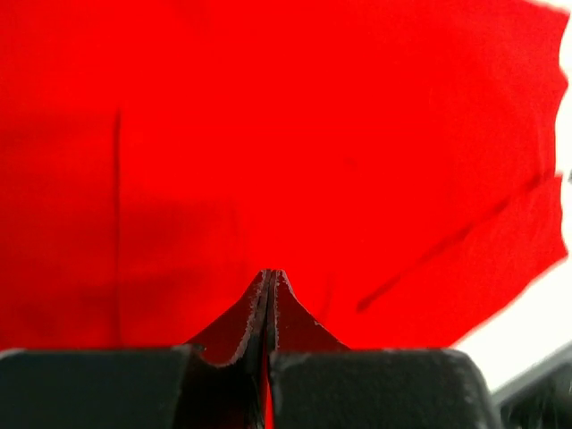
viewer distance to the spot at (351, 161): 26.2 cm
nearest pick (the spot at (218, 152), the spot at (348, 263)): The spot at (218, 152)
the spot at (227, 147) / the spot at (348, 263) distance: 12.8 cm
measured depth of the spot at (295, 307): 10.2 cm
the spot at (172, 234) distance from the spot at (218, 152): 5.5 cm
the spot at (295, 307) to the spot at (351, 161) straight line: 18.0 cm
